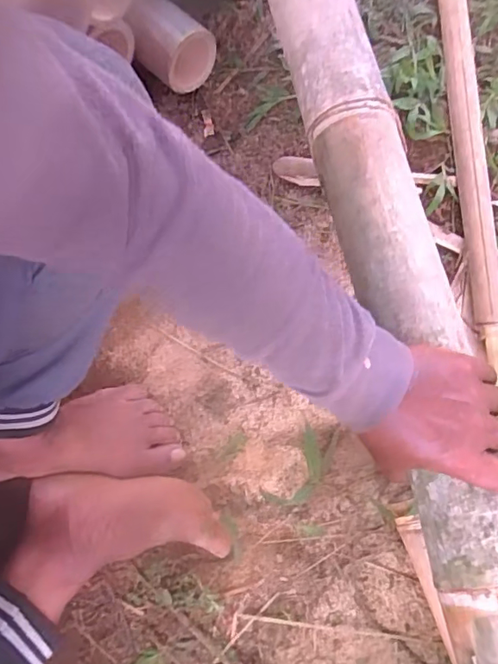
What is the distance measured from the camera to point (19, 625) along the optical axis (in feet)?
1.59

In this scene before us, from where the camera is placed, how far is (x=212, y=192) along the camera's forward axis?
25.5cm

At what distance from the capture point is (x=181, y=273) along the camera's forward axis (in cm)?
27.2

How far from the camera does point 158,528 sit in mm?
501

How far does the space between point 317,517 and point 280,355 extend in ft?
1.05

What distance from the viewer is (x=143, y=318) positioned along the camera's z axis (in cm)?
62.9

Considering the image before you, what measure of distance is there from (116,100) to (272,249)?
0.358 feet

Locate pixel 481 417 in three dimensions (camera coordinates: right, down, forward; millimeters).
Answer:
(168, 62, 359)

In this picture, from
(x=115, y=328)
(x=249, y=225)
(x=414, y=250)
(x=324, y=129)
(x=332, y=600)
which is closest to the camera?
(x=249, y=225)

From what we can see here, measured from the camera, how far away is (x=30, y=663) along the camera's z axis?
19.17 inches

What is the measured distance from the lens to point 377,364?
0.35 metres

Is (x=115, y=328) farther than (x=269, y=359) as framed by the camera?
Yes

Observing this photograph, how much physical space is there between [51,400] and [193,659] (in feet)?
1.03

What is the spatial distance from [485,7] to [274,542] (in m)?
0.74

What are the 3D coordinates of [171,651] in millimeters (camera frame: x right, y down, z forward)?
(-80, 336, 548)

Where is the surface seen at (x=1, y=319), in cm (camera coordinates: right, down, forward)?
(-16.3, -0.8, 35.9)

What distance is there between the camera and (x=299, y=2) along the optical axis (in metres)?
0.50

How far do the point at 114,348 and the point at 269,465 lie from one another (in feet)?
0.74

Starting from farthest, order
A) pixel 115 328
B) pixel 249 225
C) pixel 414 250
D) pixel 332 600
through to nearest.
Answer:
1. pixel 115 328
2. pixel 332 600
3. pixel 414 250
4. pixel 249 225

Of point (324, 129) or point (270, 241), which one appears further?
point (324, 129)

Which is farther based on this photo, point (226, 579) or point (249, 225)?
point (226, 579)

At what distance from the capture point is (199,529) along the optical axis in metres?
0.49

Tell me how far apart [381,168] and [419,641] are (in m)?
0.49
